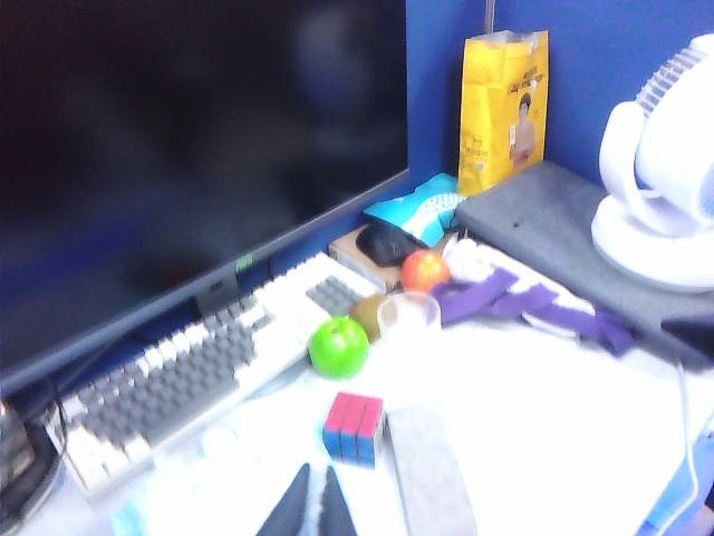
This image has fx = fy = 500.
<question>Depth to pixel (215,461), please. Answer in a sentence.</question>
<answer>The depth is 542 millimetres.</answer>
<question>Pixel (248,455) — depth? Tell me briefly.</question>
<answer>Around 552 millimetres.</answer>
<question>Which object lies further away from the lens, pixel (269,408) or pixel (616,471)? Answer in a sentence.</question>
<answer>I'd go with pixel (269,408).</answer>
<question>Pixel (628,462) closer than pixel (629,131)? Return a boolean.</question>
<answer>True</answer>
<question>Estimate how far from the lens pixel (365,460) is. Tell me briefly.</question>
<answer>557 millimetres.</answer>
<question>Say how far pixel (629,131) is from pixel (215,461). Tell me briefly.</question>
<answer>~623 millimetres</answer>
